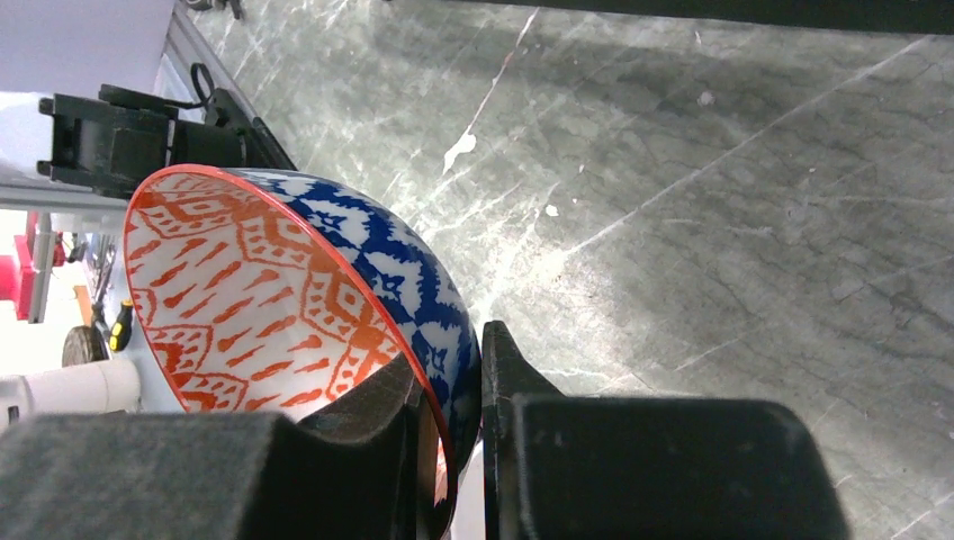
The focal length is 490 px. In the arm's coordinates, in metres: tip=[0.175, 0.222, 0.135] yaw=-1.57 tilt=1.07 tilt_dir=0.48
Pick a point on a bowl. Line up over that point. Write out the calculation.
Bowl: pixel (289, 286)
Going straight down, the gripper lands at: (636, 309)
Gap right in the image ≈ -0.063 m
Gap up in the image ≈ 0.013 m
Image right, in the arm's axes = (cos(yaw), sin(yaw)) = (cos(-1.57), sin(-1.57)) = (0.001, -1.000)
Image up, in the arm's axes = (-sin(yaw), cos(yaw)) = (1.000, 0.001)
Move = gap right × image right + gap up × image up = -0.063 × (0.001, -1.000) + 0.013 × (1.000, 0.001) = (0.013, 0.063) m
New position = tip + move = (0.175, 0.222) + (0.013, 0.063) = (0.188, 0.285) m
Distance to move = √(0.013² + 0.063²) = 0.064 m
Already lined up (within 0.02 m)? 0.064 ≥ 0.02, so no
